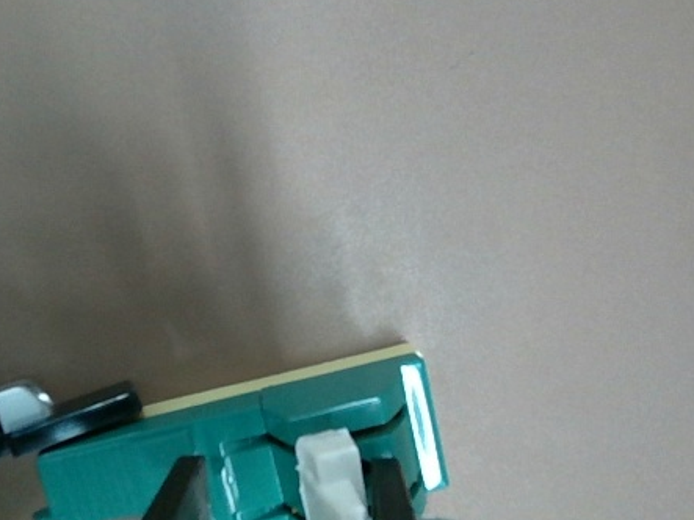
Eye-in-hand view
- depth reading for pixel (453, 32) (mm): 210
- viewer distance to pixel (60, 18) (mm): 190
- distance camera to pixel (588, 292) (mm): 222
